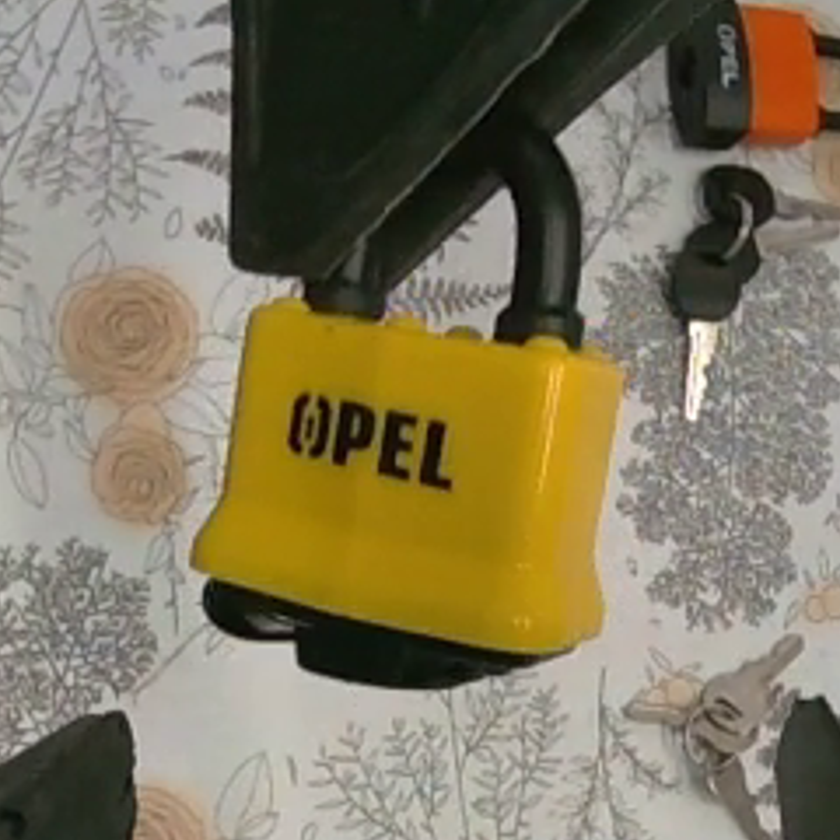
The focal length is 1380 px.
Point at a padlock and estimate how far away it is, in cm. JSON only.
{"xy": [743, 61], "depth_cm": 41.9}
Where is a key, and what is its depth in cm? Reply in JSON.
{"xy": [715, 267], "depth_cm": 42.4}
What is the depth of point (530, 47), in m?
0.150
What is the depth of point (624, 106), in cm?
43.5
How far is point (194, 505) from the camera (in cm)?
39.0
